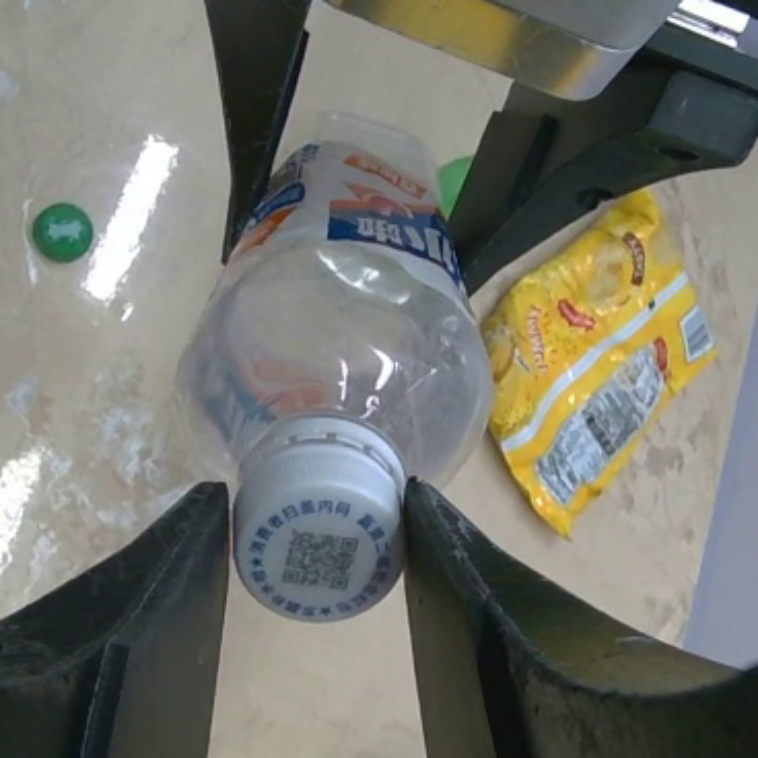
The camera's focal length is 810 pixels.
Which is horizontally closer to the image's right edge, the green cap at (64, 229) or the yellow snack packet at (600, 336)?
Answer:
the yellow snack packet
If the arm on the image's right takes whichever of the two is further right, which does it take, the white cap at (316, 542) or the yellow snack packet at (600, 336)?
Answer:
the yellow snack packet
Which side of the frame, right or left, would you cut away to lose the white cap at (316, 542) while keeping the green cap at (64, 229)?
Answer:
right
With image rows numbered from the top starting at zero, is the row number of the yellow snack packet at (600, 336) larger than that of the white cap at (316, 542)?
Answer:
no
